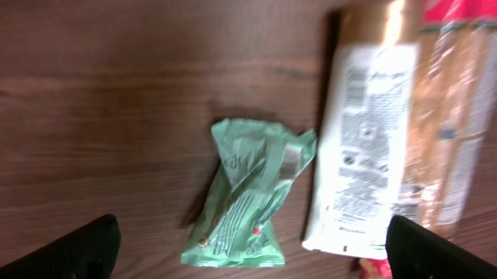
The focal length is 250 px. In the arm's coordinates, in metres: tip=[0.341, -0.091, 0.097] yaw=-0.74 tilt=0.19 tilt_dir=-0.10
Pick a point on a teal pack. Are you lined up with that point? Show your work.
Teal pack: pixel (266, 155)
Where the gripper would land: (228, 144)
Offset right in the picture ≈ 0.027 m
Offset up in the picture ≈ -0.007 m
Picture right, in the arm's axes = (cos(yaw), sin(yaw)) = (cos(-0.74), sin(-0.74)) = (0.738, -0.674)
Picture up, in the arm's axes = (-sin(yaw), cos(yaw)) = (0.674, 0.738)
Move = offset right × picture right + offset up × picture up = 0.027 × (0.738, -0.674) + (-0.007) × (0.674, 0.738) = (0.015, -0.023) m
Goal = tip + move = (0.341, -0.091) + (0.015, -0.023) = (0.356, -0.114) m
Length of the move = √(0.015² + (-0.023)²) = 0.027 m
Lined up (within 0.02 m)? 0.027 ≥ 0.02, so no
